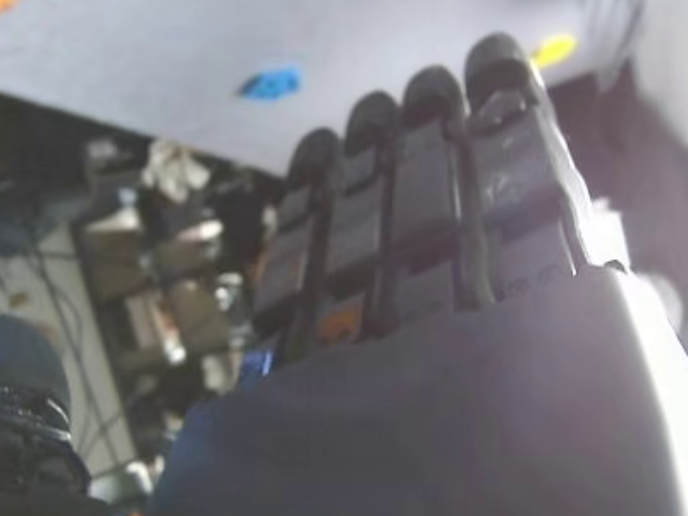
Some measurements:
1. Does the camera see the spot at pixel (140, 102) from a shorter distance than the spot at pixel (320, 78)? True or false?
True.
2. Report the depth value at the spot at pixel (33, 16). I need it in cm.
Approx. 30.7 cm.
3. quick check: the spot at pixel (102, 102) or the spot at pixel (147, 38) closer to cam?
The spot at pixel (147, 38).
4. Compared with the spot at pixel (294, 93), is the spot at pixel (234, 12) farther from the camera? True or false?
False.
